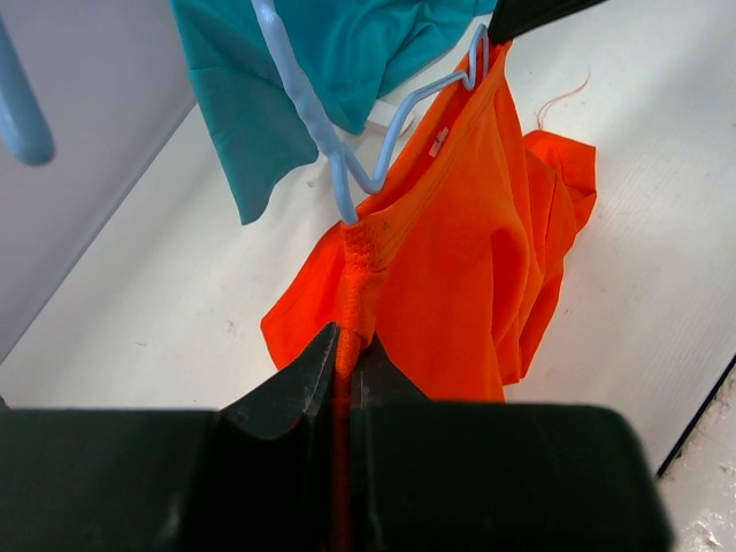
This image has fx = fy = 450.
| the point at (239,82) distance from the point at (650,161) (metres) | 0.378 |
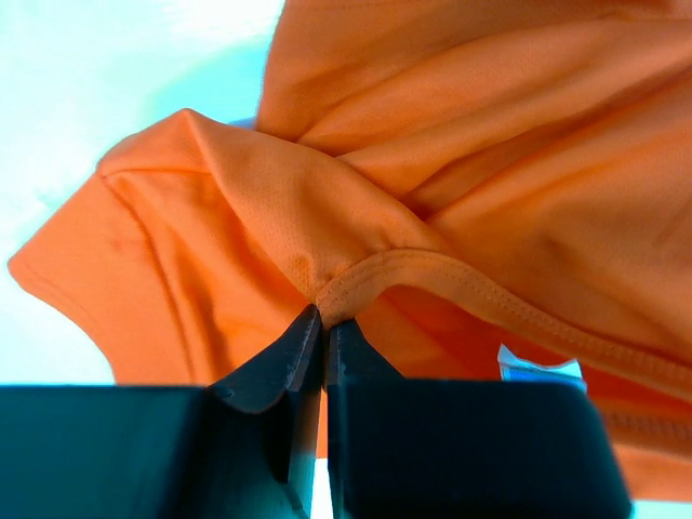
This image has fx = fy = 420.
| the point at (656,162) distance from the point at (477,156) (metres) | 0.059 |
